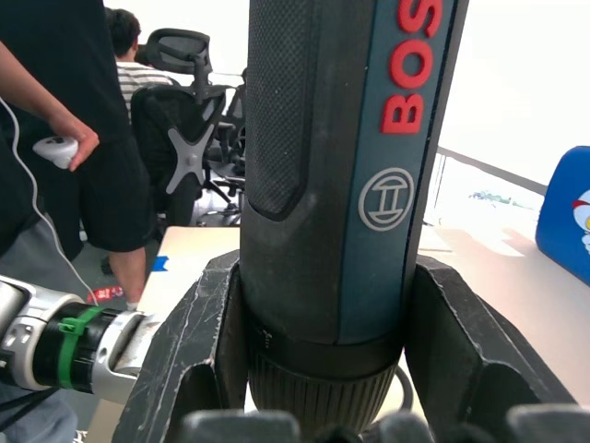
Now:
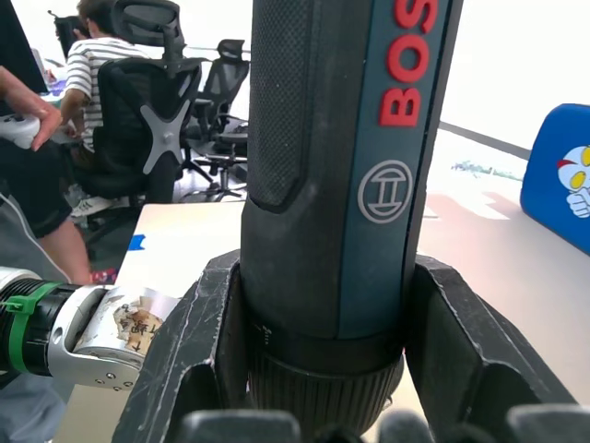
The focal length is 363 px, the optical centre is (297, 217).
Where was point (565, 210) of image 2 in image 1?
[581, 250]
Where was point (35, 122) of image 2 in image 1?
[74, 144]
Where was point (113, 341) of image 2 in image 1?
hidden
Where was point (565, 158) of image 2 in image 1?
[580, 198]
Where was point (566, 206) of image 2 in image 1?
[582, 246]
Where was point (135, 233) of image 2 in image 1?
[159, 255]
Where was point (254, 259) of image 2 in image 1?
on the gripper
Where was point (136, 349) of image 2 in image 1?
hidden
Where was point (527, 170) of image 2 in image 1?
[543, 207]
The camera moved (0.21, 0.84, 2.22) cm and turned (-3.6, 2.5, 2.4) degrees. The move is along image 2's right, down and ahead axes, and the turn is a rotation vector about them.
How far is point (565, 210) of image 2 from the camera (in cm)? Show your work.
Match in image 1: (581, 250)
Lens distortion: small
With the camera's turn undone = (581, 250) rotated by (3.6, -2.5, -2.4) degrees = (556, 215)
Disparity in x = 556 - 565 = -9 px, too small to triangulate
Estimated depth: about 53.4 cm
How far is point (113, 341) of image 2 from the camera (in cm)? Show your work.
Match in image 1: hidden, so can't triangulate
Estimated depth: about 20.0 cm
